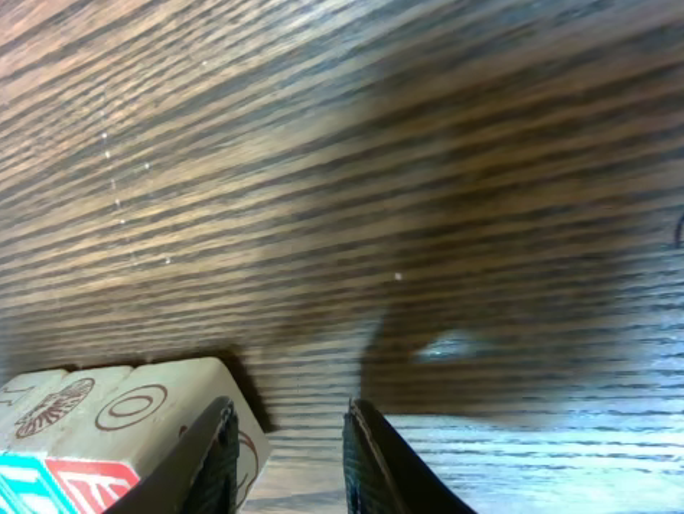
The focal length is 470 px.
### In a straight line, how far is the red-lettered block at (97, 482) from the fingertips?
approx. 0.041 m

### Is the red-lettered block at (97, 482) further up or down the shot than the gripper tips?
down

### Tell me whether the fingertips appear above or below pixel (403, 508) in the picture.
above

